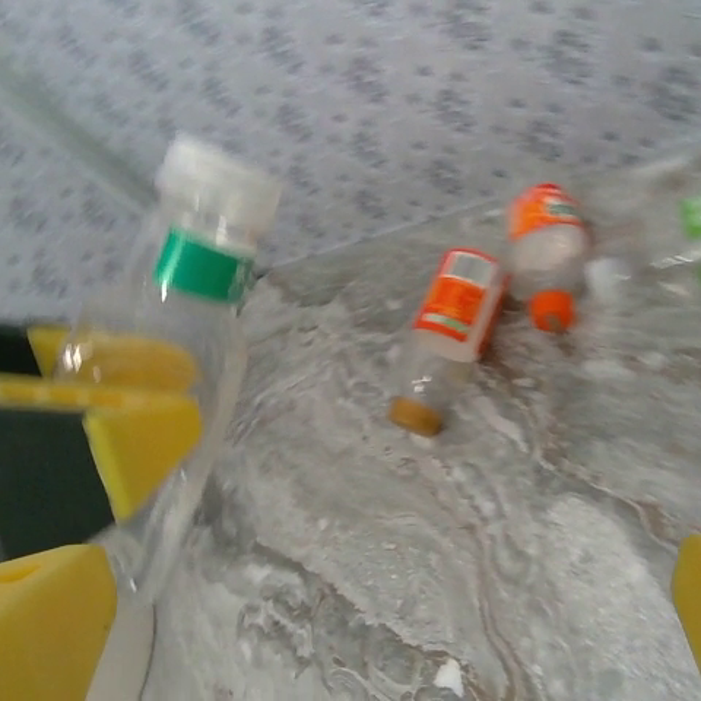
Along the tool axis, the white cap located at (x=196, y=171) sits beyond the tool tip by 12.2 cm.
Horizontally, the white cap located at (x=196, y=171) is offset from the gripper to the left.
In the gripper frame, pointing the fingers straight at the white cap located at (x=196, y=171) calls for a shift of 6.3 cm left and 4.6 cm up.
